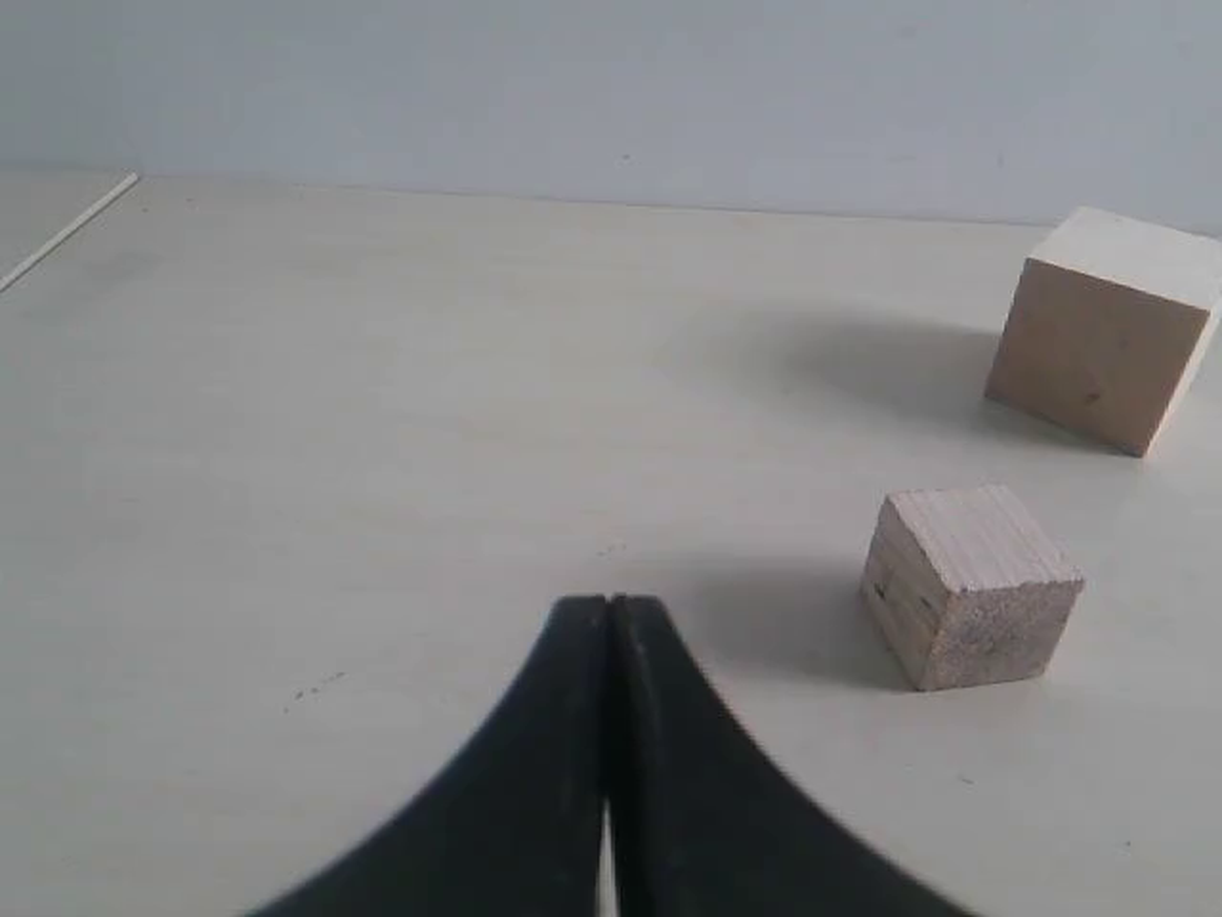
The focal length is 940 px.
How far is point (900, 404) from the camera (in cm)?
47.2
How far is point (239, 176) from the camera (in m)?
0.680
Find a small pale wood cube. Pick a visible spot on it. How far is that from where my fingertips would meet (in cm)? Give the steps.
Where the fingertips would meet: pixel (620, 666), depth: about 12.0 cm
Small pale wood cube: pixel (969, 591), depth: about 30.0 cm
Ahead = object depth - fingertip depth = 30.0 - 12.0 = 18.0 cm
Right of the fingertips: about 11.3 cm
Down from the fingertips: about 2.4 cm
Distance = sqrt(ahead^2 + right^2 + down^2) = sqrt(18.0^2 + 11.3^2 + 2.4^2) = 21.4 cm
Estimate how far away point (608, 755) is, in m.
0.101
